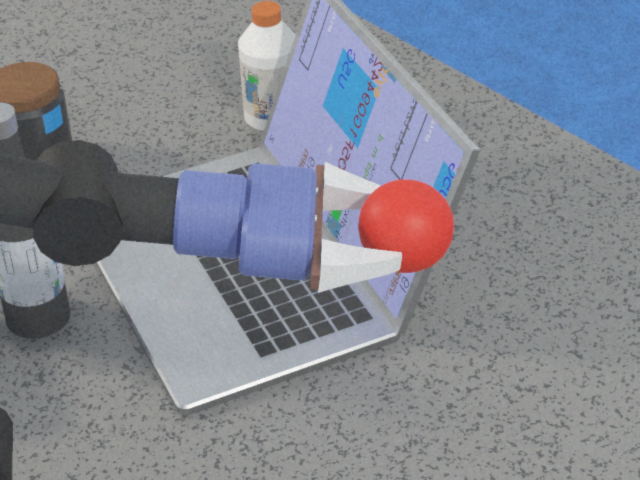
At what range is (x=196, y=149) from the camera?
165.0cm

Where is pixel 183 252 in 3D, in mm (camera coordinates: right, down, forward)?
(-94, 9, 1086)

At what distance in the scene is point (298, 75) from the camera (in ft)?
5.121

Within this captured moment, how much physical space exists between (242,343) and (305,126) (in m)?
0.256

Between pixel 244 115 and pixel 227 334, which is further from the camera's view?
pixel 244 115

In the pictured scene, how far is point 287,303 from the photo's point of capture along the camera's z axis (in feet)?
4.729

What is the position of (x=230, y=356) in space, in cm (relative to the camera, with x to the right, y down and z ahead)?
(-7.9, 10.3, 139.2)

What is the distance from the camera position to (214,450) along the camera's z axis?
52.09 inches

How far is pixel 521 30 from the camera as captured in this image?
315.6 centimetres

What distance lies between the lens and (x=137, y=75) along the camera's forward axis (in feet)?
5.777

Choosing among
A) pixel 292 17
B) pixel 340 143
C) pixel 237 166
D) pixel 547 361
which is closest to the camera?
pixel 547 361

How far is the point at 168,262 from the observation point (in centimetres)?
149.3

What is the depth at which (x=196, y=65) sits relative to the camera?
1.772 metres

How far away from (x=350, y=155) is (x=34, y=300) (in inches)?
12.66

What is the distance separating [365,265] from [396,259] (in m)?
0.024

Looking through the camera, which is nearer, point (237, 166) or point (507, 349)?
point (507, 349)

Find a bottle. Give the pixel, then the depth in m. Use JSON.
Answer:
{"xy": [263, 61], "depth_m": 1.614}

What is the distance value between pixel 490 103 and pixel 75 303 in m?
0.513
